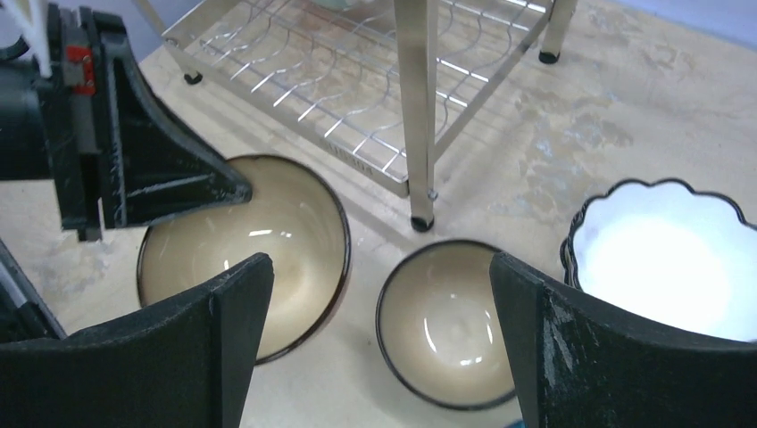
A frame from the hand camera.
How far is it, along the gripper's heading, from the fingertips to the rack at (311, 60)?
(A) 10 centimeters
(B) 16 centimeters
(C) 25 centimeters
(D) 40 centimeters
D
The rack at (311, 60) right of the gripper?
(A) No
(B) Yes
A
whats the distance to the tan bowl at (290, 225) from the gripper fingers
(A) 9 centimeters
(B) 14 centimeters
B
